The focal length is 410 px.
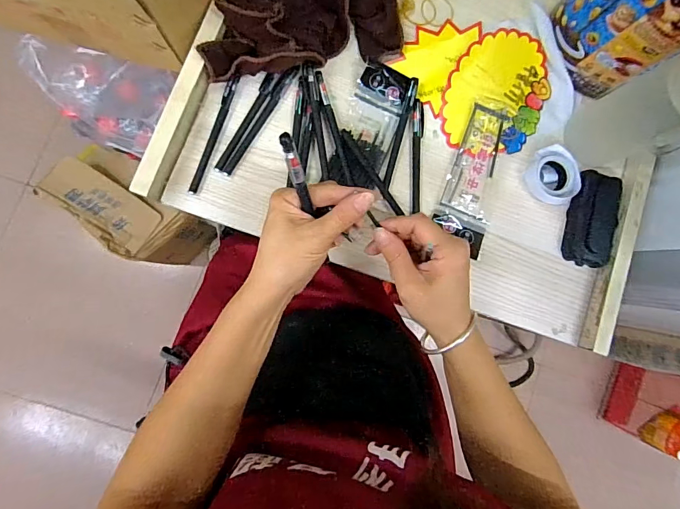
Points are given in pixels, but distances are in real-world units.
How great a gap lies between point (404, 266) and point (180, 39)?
0.32m

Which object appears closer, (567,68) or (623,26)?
(623,26)

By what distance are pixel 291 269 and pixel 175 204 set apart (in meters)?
0.18

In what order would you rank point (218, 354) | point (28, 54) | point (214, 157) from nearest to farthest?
point (218, 354), point (214, 157), point (28, 54)

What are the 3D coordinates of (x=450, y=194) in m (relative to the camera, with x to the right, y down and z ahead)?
(0.126, -0.069, 0.449)

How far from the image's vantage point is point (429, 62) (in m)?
0.45

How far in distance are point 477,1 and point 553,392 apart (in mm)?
1106

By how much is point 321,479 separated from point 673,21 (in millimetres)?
472

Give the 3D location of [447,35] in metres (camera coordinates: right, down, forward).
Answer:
(0.126, -0.256, 0.450)

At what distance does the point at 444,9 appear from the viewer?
0.45 m

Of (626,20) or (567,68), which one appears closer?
(626,20)

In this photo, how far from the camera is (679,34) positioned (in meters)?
0.33

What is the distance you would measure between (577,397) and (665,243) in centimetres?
81.5

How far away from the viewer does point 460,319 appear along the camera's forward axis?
0.35 metres

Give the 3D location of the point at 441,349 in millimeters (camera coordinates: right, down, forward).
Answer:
(90, 83, 361)

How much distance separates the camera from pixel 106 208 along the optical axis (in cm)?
77.6

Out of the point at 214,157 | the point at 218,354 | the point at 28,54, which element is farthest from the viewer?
the point at 28,54

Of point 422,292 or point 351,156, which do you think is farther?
point 351,156

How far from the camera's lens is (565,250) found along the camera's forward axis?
1.504ft

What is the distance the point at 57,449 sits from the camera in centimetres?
102.7

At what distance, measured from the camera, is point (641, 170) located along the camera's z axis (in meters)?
0.45

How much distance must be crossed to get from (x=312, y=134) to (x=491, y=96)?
213 millimetres

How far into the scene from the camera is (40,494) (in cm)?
102.9
